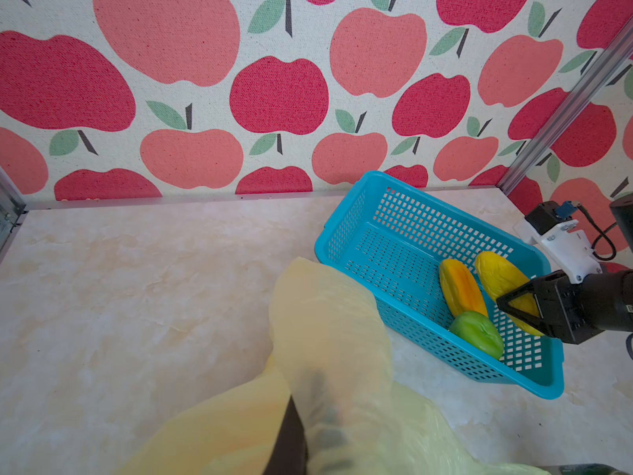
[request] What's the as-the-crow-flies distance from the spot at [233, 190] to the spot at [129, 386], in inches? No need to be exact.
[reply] Roughly 15 in.
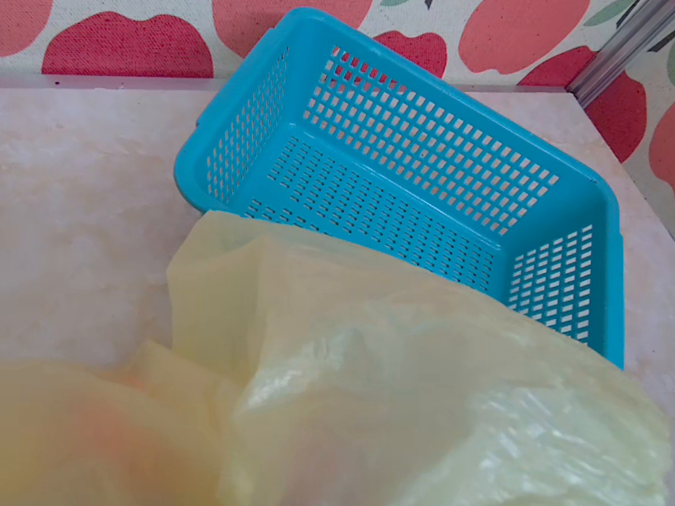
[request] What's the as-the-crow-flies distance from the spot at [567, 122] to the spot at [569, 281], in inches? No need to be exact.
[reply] Roughly 15 in.
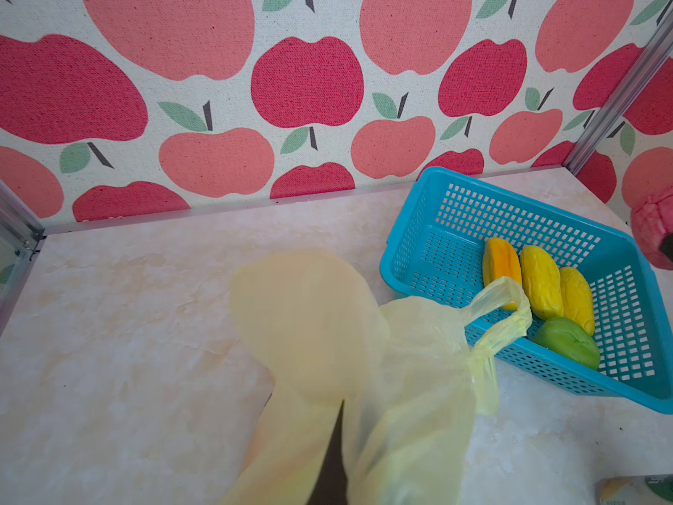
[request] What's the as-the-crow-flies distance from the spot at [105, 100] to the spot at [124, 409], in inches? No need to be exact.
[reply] Roughly 15 in.
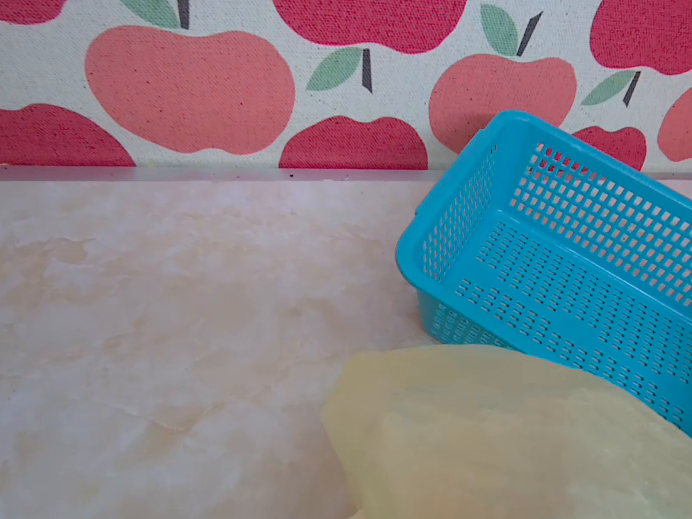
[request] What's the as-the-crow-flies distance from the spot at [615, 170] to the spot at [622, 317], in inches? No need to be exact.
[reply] Roughly 6 in.
